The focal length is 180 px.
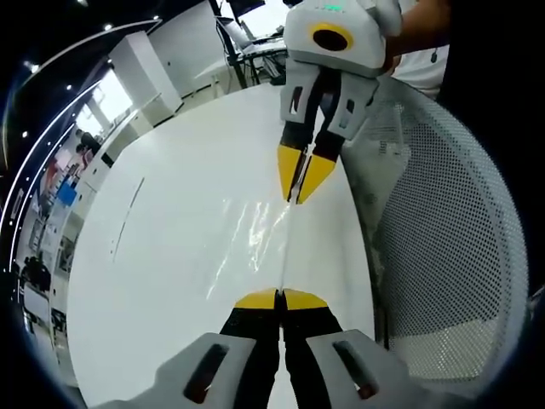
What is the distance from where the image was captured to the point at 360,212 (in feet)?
0.85

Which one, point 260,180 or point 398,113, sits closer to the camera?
point 398,113

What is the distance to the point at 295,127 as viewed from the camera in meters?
0.15

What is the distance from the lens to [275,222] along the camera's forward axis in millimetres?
272

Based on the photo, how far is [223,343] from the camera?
5.3 cm

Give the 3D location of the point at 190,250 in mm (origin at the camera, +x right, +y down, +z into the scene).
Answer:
(-152, 78, 284)

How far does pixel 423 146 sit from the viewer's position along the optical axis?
15.1cm

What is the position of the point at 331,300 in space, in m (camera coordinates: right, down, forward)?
(0.067, 0.116, 0.193)

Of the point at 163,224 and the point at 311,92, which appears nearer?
the point at 311,92

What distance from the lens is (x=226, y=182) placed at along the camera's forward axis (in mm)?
349

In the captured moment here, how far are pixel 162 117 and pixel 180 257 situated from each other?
4.34 meters

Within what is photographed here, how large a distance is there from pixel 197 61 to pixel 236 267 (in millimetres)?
4999

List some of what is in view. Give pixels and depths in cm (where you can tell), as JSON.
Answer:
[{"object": "white table", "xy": [162, 256], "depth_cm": 29.2}, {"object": "mesh chair", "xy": [443, 238]}]

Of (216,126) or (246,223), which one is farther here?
(216,126)

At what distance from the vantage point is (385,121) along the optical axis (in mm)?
210

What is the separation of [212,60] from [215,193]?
15.570 ft

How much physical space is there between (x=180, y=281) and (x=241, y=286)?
119mm

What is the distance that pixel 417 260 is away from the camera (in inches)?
5.86
